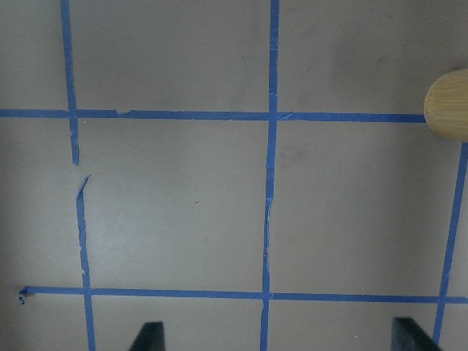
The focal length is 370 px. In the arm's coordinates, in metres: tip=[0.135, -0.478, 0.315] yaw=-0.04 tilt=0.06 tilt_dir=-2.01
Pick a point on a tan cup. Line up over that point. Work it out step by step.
Tan cup: pixel (459, 98)
Going straight down, the gripper lands at: (263, 197)
Offset right in the picture ~ 0.197 m
Offset up in the picture ~ 0.111 m
Picture right, in the arm's axes = (cos(yaw), sin(yaw)) = (cos(-0.04), sin(-0.04)) = (0.999, -0.040)
Picture up, in the arm's axes = (-sin(yaw), cos(yaw)) = (0.040, 0.999)
Move = offset right * picture right + offset up * picture up = 0.197 * (0.999, -0.040) + 0.111 * (0.040, 0.999) = (0.201, 0.103) m
New position = tip + move = (0.135, -0.478) + (0.201, 0.103) = (0.336, -0.375) m
Distance to move = sqrt(0.201**2 + 0.103**2) = 0.226 m
Lined up already (within 0.02 m)? 0.226 >= 0.02, so no
